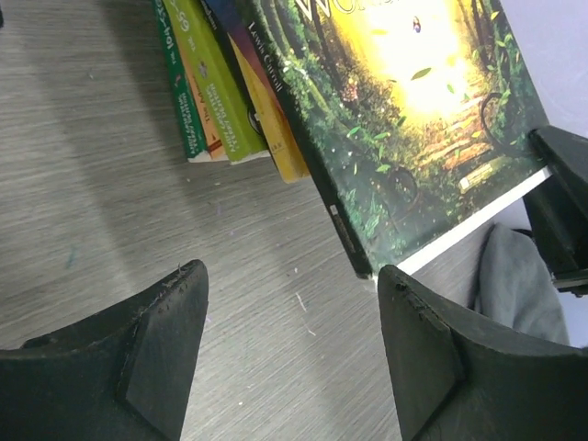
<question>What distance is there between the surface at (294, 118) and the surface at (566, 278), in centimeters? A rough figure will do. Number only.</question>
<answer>20</answer>
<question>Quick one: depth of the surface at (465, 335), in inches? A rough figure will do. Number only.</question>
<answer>3</answer>
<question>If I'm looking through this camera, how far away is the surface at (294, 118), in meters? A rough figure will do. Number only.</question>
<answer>0.16</answer>
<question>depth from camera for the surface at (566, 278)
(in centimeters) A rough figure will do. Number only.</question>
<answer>23</answer>
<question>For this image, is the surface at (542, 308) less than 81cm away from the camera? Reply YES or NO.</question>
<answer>YES</answer>
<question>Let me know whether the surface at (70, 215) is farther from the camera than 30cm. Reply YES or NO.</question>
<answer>NO</answer>
